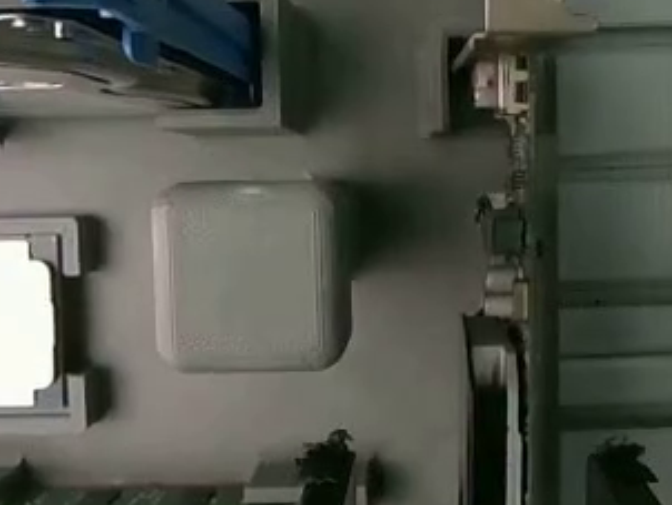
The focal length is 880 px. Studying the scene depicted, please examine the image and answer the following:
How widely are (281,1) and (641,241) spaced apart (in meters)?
0.131

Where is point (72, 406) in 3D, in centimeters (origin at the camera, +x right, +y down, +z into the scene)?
(-7.9, 4.6, 27.4)

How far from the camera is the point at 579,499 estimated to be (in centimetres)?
27.8

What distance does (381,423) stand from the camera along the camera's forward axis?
0.277 metres

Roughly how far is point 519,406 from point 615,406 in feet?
0.306

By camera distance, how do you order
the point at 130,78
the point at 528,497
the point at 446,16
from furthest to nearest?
the point at 446,16 → the point at 528,497 → the point at 130,78

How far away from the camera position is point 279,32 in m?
0.231

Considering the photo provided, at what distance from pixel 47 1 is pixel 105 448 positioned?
0.647 ft

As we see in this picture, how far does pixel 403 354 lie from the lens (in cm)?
27.5

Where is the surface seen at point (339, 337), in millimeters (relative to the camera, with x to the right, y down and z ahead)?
(1, 13, 136)

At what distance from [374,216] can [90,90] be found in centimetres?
11.2

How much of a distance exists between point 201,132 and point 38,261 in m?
0.065

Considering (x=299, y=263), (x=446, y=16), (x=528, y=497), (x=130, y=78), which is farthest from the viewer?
(x=446, y=16)

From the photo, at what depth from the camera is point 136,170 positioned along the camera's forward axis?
277mm

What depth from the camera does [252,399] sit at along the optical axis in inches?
11.03

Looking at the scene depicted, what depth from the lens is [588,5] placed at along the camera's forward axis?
261 mm

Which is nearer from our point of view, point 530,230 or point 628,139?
point 530,230

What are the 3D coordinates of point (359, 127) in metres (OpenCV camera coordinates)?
(0.008, -0.038, 0.269)

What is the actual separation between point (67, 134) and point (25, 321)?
0.191 feet

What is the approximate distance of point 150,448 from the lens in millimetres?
284

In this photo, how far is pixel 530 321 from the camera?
193mm

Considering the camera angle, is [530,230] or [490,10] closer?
[490,10]

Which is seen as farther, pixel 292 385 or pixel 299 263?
pixel 292 385
